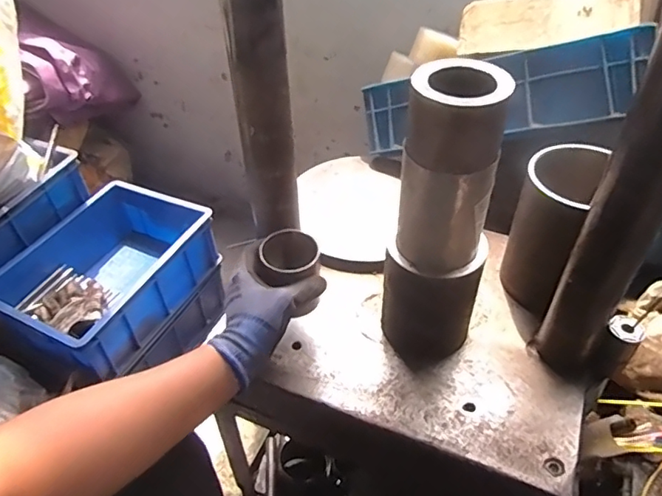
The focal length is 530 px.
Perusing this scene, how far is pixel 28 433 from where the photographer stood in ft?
1.403

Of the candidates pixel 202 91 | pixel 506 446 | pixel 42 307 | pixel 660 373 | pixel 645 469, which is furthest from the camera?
pixel 202 91

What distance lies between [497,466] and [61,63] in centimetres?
115.8

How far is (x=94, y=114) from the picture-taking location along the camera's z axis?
1.333 metres

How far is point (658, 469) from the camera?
63.5cm

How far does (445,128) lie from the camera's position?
0.453 meters

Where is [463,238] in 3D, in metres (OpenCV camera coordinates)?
(0.136, -0.010, 0.543)

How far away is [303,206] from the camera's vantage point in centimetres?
85.6

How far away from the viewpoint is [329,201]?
34.43 inches

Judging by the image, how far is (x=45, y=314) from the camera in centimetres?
101.9

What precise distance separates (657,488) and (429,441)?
0.943 feet

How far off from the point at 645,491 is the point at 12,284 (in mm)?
1103

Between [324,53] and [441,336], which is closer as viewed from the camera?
[441,336]

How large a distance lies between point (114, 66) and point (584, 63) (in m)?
1.143

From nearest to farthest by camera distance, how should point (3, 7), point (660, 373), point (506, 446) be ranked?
point (506, 446) → point (660, 373) → point (3, 7)

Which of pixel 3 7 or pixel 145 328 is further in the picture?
pixel 145 328

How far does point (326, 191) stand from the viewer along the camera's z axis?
888 mm

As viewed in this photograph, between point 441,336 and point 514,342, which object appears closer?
point 441,336

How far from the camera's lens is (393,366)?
656 millimetres

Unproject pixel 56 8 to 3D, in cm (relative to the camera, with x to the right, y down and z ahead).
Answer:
(-70.2, -61.3, 133.7)

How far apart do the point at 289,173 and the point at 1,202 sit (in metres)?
0.709

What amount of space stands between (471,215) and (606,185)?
0.405 feet

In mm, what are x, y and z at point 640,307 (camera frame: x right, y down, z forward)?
(464, 89, 800)
